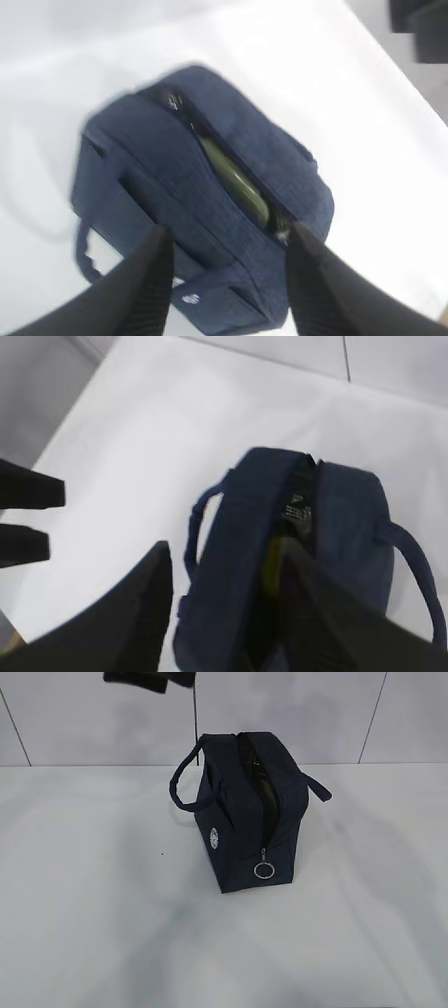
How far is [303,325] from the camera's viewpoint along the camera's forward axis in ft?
0.321

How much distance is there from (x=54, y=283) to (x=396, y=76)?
705 mm

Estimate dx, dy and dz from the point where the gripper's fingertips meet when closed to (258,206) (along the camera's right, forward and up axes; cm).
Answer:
(2.2, 12.8, 0.0)

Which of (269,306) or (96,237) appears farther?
(96,237)

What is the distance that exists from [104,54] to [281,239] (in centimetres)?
36.8

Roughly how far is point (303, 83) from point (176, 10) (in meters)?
0.245

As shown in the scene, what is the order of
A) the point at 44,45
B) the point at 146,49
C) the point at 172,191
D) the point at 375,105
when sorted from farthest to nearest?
the point at 375,105 > the point at 146,49 > the point at 44,45 > the point at 172,191

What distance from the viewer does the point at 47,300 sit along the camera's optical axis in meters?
0.348

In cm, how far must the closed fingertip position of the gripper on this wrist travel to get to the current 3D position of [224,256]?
12.7

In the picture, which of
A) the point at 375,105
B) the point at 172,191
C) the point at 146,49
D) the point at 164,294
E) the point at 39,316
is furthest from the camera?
the point at 375,105

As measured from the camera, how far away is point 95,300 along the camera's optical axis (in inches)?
2.89

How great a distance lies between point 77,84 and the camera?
1.463 feet

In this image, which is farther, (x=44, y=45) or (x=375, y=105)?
(x=375, y=105)

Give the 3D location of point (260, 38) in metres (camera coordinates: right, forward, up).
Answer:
(0.064, 0.609, 0.207)

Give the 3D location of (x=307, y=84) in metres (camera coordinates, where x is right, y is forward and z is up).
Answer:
(0.147, 0.607, 0.126)

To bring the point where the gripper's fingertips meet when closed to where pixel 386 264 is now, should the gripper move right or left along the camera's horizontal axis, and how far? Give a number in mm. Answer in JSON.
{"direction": "right", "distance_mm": 237}

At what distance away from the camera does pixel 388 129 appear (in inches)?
25.17

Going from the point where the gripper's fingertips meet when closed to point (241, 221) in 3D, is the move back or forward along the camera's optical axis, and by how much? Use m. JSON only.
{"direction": "forward", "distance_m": 0.119}

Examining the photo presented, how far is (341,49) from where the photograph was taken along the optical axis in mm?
685

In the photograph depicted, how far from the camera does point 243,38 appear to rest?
1.948 feet

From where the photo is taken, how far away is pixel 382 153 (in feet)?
1.990

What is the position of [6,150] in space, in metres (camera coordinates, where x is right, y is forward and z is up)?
(-0.241, 0.385, 0.006)

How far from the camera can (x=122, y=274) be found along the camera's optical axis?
84 mm

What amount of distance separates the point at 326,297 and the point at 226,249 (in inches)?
6.53

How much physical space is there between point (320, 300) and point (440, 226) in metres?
0.616

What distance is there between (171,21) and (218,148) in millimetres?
350

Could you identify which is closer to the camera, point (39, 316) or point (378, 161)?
point (39, 316)
